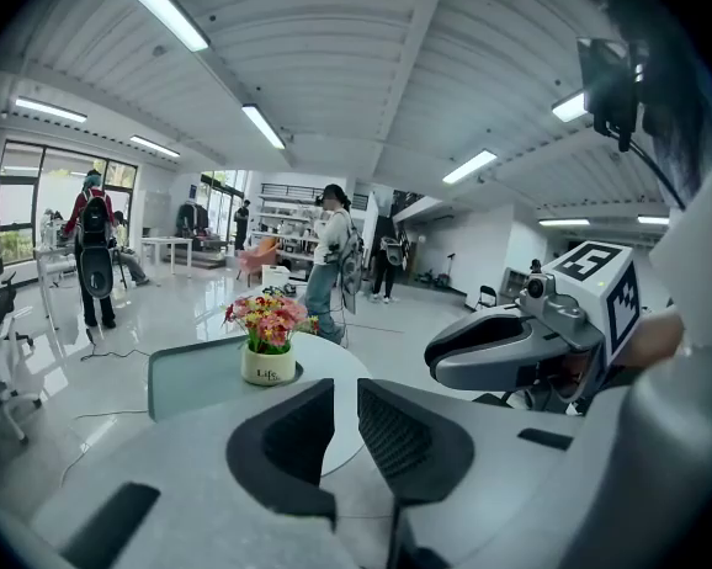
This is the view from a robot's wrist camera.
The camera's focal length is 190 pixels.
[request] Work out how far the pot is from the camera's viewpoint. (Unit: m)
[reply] Estimated at 0.34 m.
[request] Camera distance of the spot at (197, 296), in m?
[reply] Close to 2.20 m.
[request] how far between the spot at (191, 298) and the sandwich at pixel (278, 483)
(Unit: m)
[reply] I can't see the sandwich here.
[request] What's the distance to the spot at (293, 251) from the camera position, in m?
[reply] That's 3.82 m.
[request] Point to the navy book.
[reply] This photo doesn't show any navy book.
